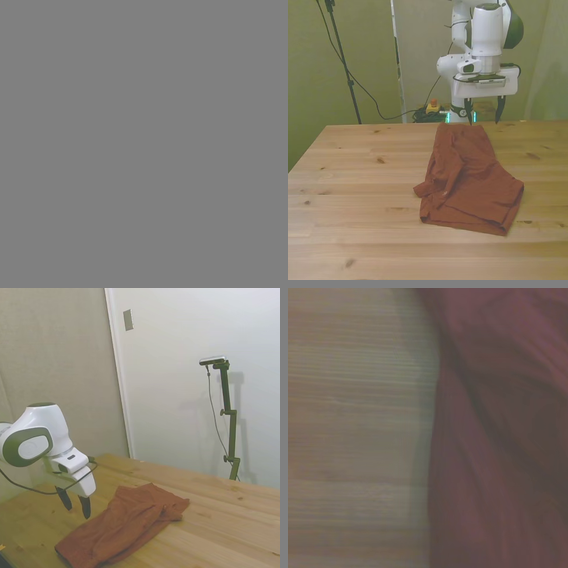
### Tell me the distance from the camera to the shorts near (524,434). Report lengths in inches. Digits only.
9.8

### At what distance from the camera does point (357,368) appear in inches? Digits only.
10.4

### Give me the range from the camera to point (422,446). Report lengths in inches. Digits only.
10.0

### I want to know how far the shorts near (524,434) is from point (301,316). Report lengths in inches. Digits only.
6.9

